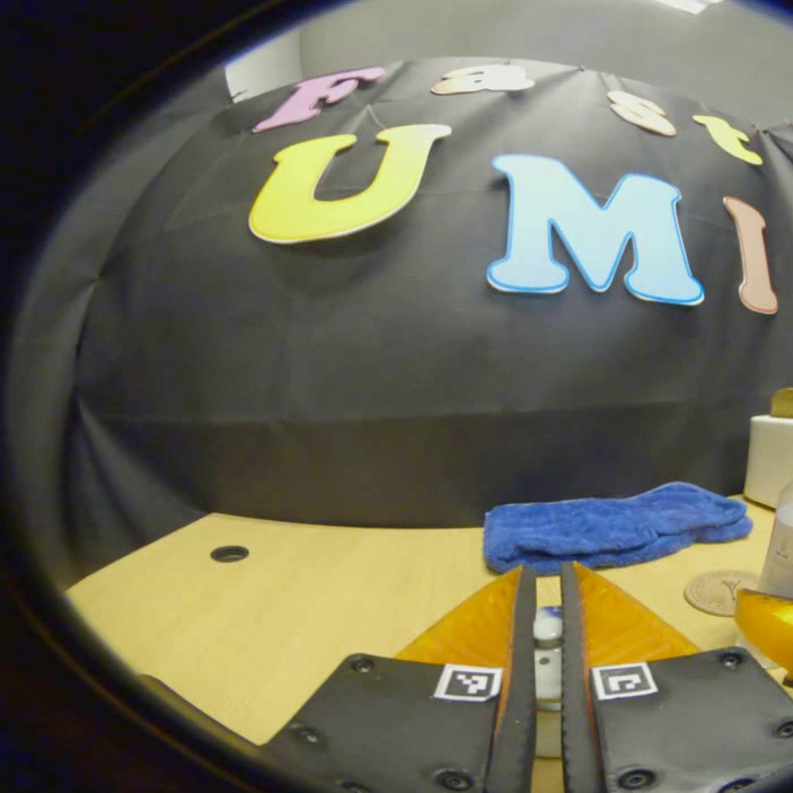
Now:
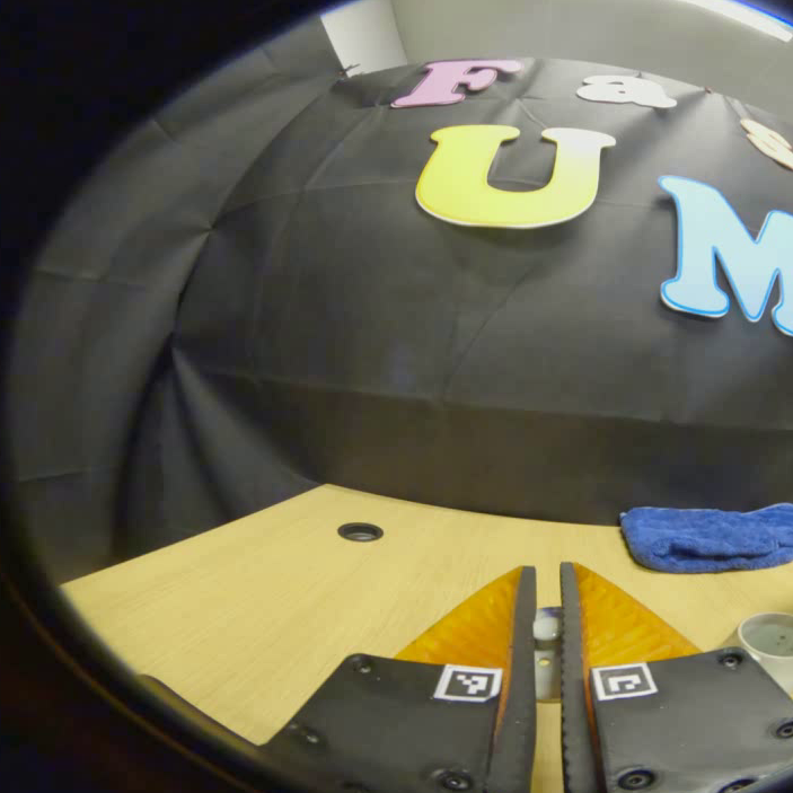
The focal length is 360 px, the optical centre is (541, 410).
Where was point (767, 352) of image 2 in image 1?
[624, 322]
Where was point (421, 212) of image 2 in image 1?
[252, 236]
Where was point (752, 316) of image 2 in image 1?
[599, 285]
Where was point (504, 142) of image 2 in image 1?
[339, 151]
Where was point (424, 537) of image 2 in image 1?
[289, 554]
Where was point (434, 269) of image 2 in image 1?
[265, 289]
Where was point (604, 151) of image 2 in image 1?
[437, 142]
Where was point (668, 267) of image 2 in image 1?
[497, 249]
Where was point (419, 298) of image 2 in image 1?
[253, 321]
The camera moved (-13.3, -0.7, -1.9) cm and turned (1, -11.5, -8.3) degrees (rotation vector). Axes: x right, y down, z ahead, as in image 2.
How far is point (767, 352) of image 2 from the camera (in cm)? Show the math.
Same point in image 1: (624, 322)
Lens distortion: too large to triangulate
Depth by eye ≈ 52.1 cm
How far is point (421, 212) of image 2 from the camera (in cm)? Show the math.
Same point in image 1: (252, 236)
Lens distortion: too large to triangulate
Depth by eye ≈ 48.1 cm
